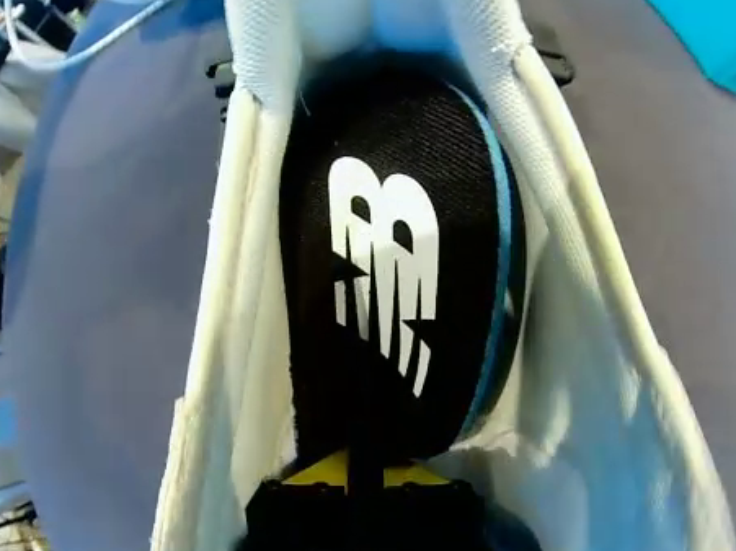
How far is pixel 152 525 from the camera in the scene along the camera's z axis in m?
0.13

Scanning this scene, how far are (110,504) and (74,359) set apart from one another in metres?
0.09

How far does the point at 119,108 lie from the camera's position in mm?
186

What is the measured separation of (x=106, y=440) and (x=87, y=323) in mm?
71

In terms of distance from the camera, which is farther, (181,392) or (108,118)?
(108,118)

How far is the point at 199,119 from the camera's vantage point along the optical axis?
168mm

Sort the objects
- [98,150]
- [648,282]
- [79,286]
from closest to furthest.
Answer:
[648,282]
[79,286]
[98,150]

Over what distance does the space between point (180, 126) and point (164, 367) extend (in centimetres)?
13.8

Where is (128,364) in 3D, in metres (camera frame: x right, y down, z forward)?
(-0.128, 0.042, 0.145)

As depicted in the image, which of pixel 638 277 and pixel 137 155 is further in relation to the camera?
pixel 137 155

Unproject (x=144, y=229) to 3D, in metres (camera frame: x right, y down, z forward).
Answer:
(-0.121, -0.030, 0.159)

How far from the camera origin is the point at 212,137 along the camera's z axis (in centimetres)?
16.4

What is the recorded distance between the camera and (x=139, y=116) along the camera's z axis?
17.9 cm

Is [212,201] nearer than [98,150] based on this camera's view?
Yes

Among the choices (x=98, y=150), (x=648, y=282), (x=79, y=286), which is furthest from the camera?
(x=98, y=150)

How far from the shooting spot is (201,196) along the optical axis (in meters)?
0.16

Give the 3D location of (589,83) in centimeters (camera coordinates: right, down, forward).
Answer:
(12.8, -11.9, 14.8)

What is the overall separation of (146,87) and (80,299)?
15.6 centimetres

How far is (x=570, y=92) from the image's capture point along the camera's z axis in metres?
0.15

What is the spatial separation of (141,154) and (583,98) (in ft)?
0.85

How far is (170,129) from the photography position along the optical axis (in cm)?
17.1

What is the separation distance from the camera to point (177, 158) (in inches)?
6.49

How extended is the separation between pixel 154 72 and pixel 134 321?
187 mm
